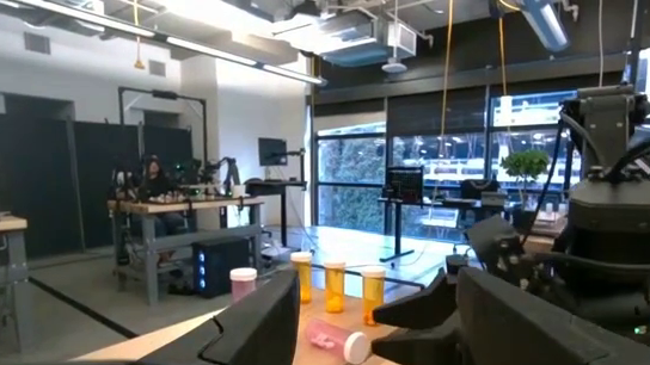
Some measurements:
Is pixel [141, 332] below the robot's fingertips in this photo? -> Yes.
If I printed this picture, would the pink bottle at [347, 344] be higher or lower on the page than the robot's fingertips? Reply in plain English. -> In the picture, the pink bottle at [347, 344] appears lower than the robot's fingertips.
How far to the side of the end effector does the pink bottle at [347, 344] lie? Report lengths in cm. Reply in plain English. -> Close to 0.7 cm left.
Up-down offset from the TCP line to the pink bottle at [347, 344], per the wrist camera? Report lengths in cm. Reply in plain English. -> Just 16.0 cm down.
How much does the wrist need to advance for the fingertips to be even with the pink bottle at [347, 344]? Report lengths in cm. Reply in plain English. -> Roughly 18.0 cm.
